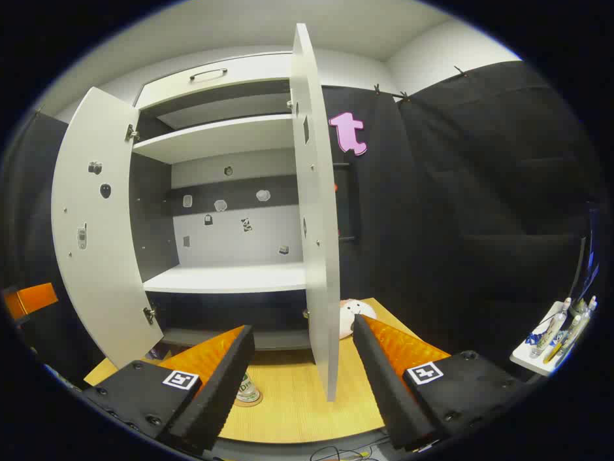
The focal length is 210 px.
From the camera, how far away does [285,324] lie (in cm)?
68.6

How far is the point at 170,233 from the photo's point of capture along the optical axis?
681 millimetres

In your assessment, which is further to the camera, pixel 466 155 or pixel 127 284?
pixel 466 155

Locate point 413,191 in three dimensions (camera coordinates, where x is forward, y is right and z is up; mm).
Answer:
(1061, 610, 250)

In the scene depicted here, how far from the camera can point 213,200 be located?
0.740 m

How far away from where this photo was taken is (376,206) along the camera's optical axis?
1.056 m

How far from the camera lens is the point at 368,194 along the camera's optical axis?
3.434 feet

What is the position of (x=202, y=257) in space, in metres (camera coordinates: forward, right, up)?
(0.749, -0.416, -0.120)

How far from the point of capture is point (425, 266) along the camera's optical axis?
108.7cm

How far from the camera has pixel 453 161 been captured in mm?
815

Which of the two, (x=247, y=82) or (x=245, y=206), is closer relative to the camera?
(x=247, y=82)

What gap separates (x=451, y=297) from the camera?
35.33 inches

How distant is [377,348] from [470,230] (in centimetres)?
103.4

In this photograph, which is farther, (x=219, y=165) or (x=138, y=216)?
(x=219, y=165)

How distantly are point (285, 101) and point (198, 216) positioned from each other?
1.940 ft

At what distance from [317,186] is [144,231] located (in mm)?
584

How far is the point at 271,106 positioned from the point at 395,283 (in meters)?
1.182
